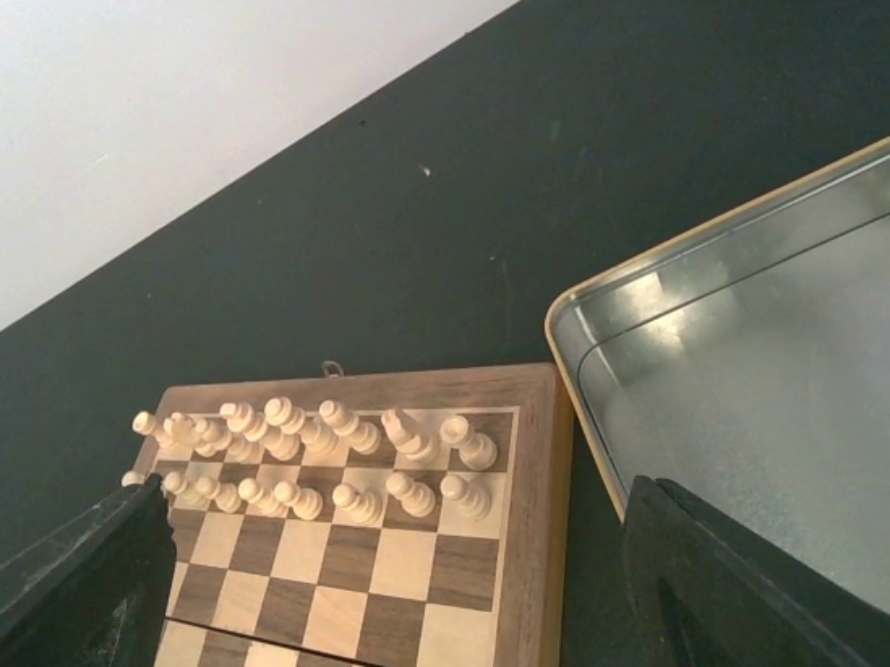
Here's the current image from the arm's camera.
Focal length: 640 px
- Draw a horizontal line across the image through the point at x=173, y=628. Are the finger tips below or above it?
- In the image, the finger tips are above the point at x=173, y=628.
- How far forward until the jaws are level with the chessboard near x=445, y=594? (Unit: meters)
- 0.119 m along the approach axis.
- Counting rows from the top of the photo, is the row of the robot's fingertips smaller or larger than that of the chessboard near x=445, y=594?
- The row number is smaller for the robot's fingertips.
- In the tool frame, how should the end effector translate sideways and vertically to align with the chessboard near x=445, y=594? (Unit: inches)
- Move 0.9 in right and 6.5 in down.
